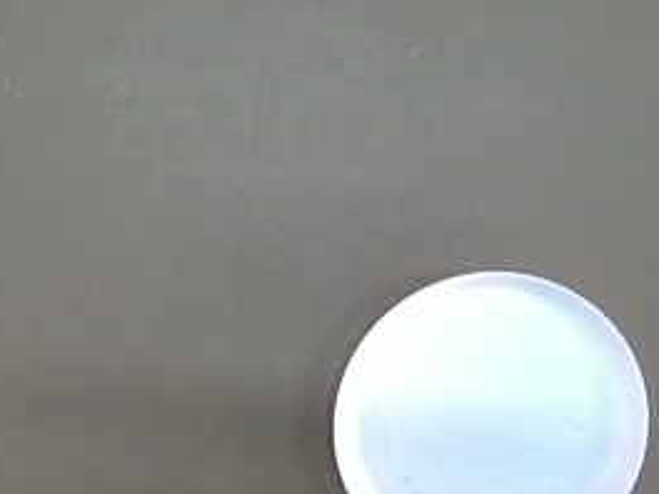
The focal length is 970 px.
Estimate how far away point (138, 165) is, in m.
0.57
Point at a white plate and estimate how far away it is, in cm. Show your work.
Position in the image: (490, 412)
Opposite edges: (335, 425), (647, 425)
Span in pixels = 647 - 335 = 312 px
Physical span ≈ 18.4 cm
Depth = focal length × physical span / span in pixels = 970 × 18.4 / 312 = 57.2 cm
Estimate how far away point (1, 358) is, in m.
0.60
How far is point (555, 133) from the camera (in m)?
0.56
